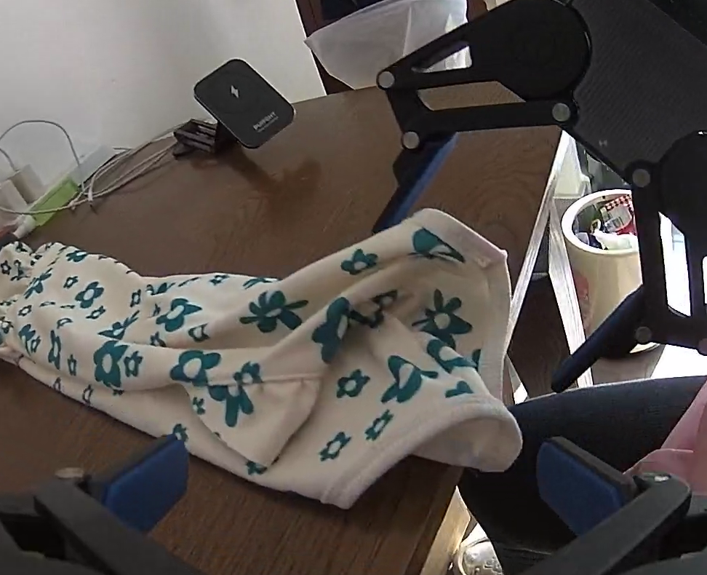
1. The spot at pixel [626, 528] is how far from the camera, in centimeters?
7.1 cm
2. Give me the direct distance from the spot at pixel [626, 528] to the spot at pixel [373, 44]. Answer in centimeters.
85.3 cm
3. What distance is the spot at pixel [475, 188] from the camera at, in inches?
12.6 in
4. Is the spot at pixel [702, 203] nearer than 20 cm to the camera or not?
yep
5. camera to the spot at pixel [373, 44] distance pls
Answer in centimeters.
81.0 cm
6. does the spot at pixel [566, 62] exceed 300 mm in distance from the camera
nope
